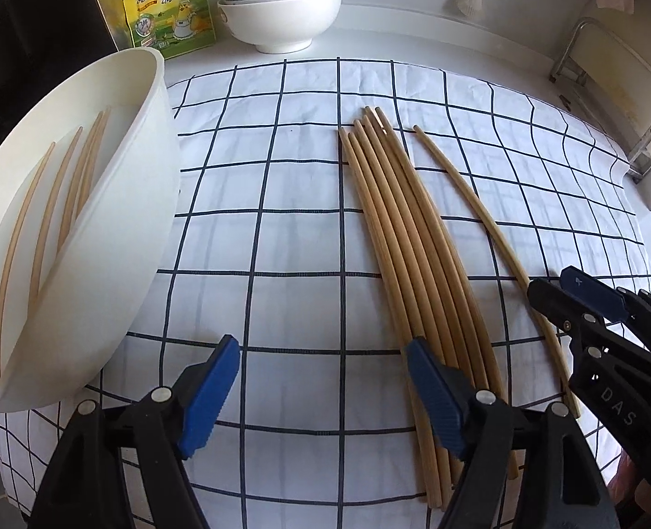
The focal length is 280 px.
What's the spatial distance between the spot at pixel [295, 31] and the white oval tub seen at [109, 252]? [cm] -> roughly 26.3 centimeters
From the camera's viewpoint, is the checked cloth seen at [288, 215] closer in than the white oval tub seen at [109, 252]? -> No
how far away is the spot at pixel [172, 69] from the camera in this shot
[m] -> The spot at pixel [172, 69] sits about 0.253 meters away.
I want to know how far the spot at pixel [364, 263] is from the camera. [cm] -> Approximately 14.6 centimeters.
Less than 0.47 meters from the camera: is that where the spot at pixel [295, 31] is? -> Yes
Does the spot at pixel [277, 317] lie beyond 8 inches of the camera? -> No
